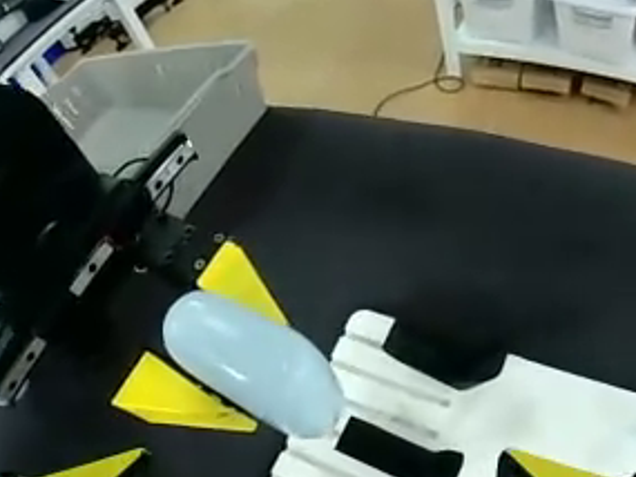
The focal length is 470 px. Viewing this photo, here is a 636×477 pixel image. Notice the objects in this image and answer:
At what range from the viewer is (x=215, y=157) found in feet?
1.417

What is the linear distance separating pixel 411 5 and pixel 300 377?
93.80 inches

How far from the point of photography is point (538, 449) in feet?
0.687

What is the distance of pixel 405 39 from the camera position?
193.4 centimetres

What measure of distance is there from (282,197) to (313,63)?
179.1 cm

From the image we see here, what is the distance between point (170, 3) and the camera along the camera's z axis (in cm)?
329.7

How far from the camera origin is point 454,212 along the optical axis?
331mm

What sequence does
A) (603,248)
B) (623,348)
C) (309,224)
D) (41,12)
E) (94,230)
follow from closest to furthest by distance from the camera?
(94,230)
(623,348)
(603,248)
(309,224)
(41,12)

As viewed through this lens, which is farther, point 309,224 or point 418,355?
point 309,224

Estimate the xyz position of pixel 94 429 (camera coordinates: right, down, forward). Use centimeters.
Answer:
(-17.0, 13.8, 30.6)

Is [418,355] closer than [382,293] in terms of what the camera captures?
Yes

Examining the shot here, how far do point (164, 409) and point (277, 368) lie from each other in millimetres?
44

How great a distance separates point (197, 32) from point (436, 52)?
1.621m

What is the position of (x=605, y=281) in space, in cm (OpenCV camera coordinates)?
(18.3, 2.4, 26.1)

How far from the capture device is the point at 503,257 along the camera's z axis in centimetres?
29.6

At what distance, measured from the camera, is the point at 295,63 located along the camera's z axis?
206.4 centimetres

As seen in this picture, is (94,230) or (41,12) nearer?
(94,230)

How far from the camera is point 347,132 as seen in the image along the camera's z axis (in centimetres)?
41.9

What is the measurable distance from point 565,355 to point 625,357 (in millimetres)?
39

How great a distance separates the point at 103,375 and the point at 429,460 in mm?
259

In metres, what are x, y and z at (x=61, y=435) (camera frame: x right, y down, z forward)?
(-0.207, 0.150, 0.311)

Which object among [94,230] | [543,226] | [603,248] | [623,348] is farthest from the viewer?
[543,226]

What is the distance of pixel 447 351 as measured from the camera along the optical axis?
0.769 ft
